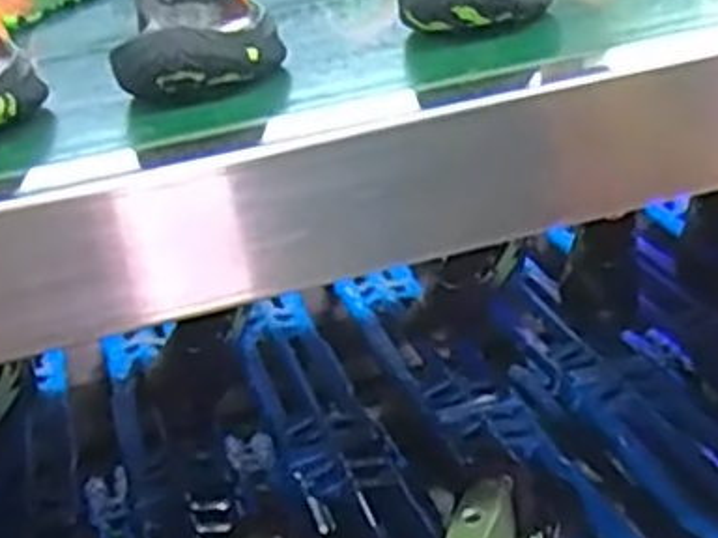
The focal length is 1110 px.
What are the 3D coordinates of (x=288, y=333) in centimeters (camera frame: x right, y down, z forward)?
(-7.9, 7.3, 125.6)

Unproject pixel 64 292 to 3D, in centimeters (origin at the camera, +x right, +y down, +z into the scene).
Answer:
(-14.0, 1.1, 53.0)

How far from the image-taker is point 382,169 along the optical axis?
0.56 metres

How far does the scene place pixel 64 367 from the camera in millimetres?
1226

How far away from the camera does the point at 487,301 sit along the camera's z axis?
1.18 meters

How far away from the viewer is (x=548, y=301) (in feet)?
4.02

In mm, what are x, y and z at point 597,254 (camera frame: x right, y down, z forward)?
(261, -15, 1218)

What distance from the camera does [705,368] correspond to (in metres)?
1.22

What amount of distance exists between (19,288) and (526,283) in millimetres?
799

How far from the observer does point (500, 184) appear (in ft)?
1.96

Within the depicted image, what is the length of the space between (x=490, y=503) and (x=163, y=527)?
0.36 meters

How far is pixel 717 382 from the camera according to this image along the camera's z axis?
1.23m

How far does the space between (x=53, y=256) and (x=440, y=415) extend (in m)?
0.59

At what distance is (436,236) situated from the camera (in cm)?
59.3

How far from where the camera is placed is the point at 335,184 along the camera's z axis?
55.5 cm

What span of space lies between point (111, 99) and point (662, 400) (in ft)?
1.93
